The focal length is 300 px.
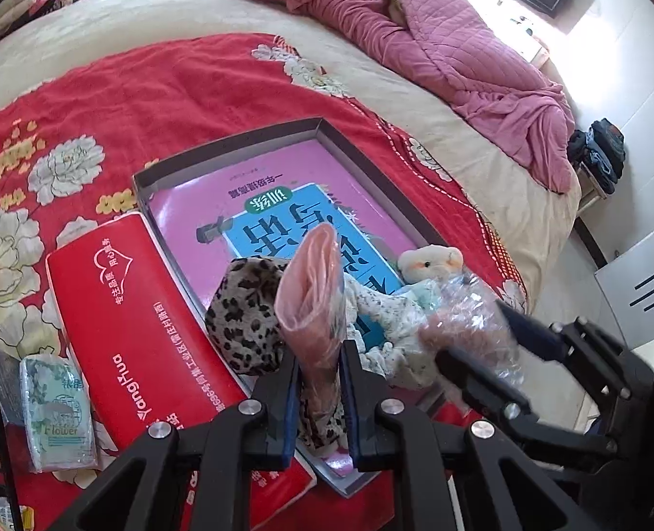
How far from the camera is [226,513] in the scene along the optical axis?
0.039 m

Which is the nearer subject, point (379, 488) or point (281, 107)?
point (379, 488)

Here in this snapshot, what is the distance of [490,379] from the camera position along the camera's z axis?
112 millimetres

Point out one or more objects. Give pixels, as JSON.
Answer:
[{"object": "tray", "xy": [364, 154]}, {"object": "white wall", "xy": [623, 34]}]

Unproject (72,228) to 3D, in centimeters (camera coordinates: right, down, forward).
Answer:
(-23.2, -3.6, 19.4)

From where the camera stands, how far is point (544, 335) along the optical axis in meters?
0.130

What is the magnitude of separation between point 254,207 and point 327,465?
224mm

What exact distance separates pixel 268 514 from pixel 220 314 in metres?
0.097

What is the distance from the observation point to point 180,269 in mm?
214

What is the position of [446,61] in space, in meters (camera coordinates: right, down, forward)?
(0.283, -0.483, 0.535)

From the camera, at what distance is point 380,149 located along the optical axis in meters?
0.368

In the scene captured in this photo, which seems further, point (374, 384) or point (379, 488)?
point (379, 488)

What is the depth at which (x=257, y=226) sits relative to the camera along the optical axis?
0.838ft

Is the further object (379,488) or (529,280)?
(529,280)

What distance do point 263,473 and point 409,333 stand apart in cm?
10.5

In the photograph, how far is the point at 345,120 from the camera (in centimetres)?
37.3

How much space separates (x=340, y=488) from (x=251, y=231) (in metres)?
0.213

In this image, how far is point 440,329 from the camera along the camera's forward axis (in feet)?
0.449
